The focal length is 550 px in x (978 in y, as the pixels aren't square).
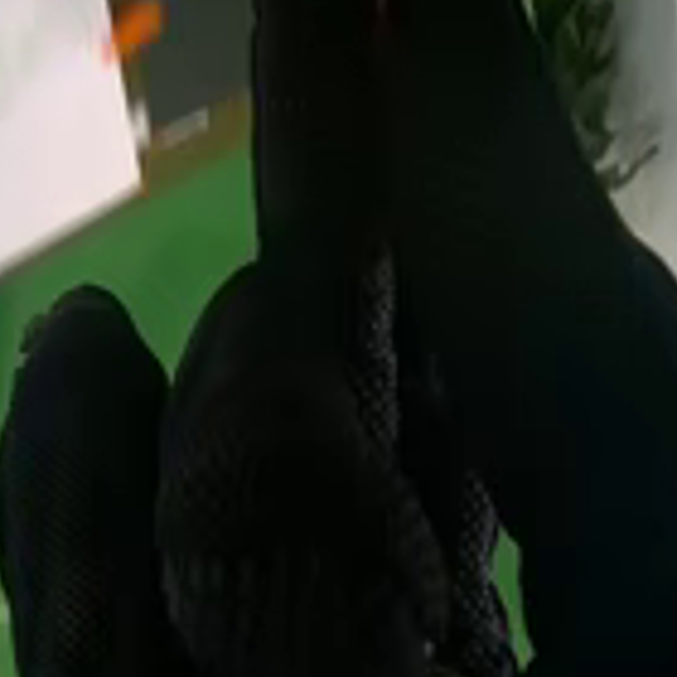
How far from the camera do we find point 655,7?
2586 millimetres

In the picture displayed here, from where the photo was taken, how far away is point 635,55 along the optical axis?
2685 millimetres

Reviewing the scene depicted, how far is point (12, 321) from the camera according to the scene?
117.9 centimetres

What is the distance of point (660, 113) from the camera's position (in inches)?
105.13

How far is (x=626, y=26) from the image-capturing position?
2687mm

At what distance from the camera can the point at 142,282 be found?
47.69 inches
